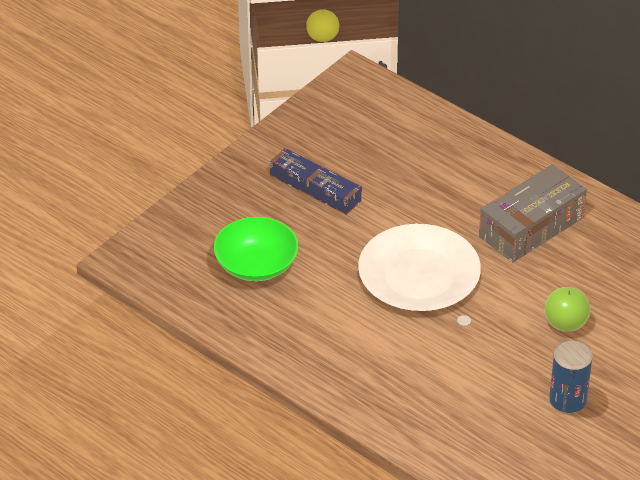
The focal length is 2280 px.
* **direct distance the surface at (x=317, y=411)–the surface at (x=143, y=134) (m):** 1.90
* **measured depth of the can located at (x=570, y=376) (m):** 3.89
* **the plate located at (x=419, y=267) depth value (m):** 4.21
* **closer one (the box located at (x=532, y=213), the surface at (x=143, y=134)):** box located at (x=532, y=213)
